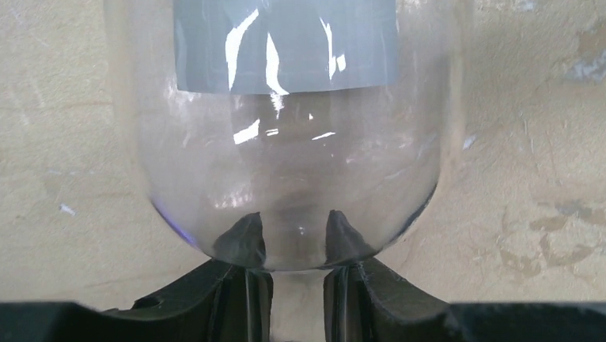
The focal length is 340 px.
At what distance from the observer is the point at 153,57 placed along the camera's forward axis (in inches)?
6.08

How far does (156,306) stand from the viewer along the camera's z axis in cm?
6.9

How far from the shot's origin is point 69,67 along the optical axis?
0.156 metres

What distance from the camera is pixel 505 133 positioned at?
15.9cm

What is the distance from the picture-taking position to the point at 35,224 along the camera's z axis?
0.578ft

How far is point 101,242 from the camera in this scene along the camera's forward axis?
178 millimetres

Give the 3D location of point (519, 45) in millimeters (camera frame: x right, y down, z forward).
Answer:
(98, -57, 148)

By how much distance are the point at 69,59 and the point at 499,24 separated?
0.629 feet

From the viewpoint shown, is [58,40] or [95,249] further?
[95,249]

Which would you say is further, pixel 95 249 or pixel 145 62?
pixel 95 249

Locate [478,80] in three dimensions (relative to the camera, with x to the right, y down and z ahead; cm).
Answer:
(8.1, -4.2, 15.3)

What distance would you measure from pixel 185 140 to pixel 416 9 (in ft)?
0.391

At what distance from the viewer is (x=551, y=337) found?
0.030 meters

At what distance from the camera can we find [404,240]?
174 mm

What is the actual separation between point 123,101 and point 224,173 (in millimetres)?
56

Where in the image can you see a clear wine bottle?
(286,103)

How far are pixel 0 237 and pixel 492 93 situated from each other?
254mm
